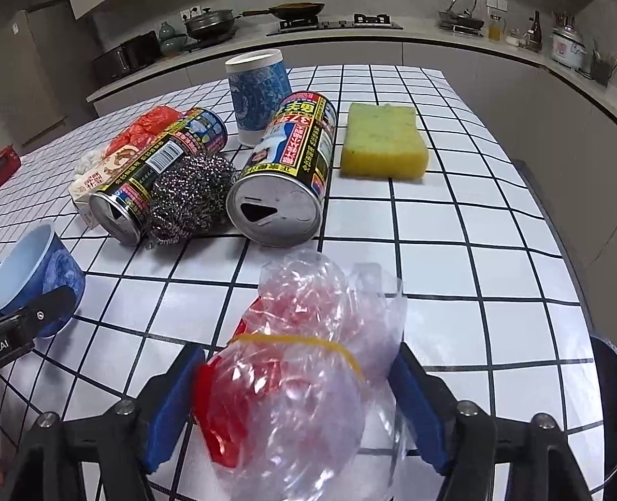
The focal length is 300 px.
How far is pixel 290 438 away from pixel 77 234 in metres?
0.285

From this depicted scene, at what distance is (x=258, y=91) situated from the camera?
0.233 m

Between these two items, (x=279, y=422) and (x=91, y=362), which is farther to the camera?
(x=91, y=362)

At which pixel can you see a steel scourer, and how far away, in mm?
(190, 197), 166 mm

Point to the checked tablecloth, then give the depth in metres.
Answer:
(460, 245), 0.165 metres

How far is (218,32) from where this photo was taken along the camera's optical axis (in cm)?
143.2

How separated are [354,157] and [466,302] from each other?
12.7 cm

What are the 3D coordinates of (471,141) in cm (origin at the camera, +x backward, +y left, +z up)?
(-24.9, -16.2, 11.0)

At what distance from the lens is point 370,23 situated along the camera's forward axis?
125.3 cm

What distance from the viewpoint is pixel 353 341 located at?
89 mm

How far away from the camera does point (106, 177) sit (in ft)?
0.787

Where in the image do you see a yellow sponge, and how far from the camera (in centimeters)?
(383, 141), 21.1 centimeters

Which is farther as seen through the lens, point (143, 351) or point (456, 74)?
point (456, 74)

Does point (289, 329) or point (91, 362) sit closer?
point (289, 329)

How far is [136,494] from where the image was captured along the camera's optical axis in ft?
0.115

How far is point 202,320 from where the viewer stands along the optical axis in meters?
0.150

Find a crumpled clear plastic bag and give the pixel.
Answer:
(311, 370)

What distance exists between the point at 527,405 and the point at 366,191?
168 mm

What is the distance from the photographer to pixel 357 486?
89 millimetres

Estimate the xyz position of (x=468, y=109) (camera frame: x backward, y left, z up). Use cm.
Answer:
(-30.7, -20.4, 18.2)

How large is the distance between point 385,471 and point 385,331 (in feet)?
0.200
